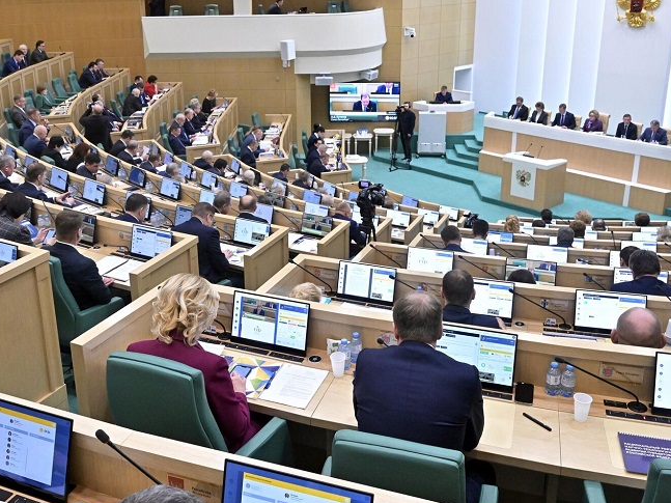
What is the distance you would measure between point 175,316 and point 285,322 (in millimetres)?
1033

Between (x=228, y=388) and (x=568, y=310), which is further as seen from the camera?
(x=568, y=310)

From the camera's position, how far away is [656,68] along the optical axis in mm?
15483

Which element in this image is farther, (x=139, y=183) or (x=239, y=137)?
(x=239, y=137)

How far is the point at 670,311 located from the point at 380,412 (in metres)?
2.57

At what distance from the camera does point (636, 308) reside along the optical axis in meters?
3.85

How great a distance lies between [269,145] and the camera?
43.2ft

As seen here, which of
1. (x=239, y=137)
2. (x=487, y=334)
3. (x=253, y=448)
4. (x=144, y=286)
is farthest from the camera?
(x=239, y=137)

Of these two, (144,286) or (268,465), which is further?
(144,286)

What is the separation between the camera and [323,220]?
7114 millimetres

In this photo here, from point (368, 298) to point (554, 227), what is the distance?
4955 mm

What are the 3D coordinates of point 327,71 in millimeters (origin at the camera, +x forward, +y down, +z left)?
(15768, -3995, 188)

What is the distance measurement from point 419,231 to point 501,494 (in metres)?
4.69

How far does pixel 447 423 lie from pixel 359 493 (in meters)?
0.74

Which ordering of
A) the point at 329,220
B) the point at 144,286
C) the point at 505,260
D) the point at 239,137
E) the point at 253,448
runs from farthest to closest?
1. the point at 239,137
2. the point at 329,220
3. the point at 505,260
4. the point at 144,286
5. the point at 253,448

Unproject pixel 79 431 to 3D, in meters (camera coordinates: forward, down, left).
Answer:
(2.54, 0.65, 0.92)

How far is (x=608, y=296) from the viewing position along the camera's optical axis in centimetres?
467

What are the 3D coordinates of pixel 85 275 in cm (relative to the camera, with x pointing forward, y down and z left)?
(486, 17, 172)

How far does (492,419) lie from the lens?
3362mm

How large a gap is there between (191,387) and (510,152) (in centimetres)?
1262

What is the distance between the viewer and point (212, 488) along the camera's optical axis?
243cm

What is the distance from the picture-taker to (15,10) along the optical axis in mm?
15439

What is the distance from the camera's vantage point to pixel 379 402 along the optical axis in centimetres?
287
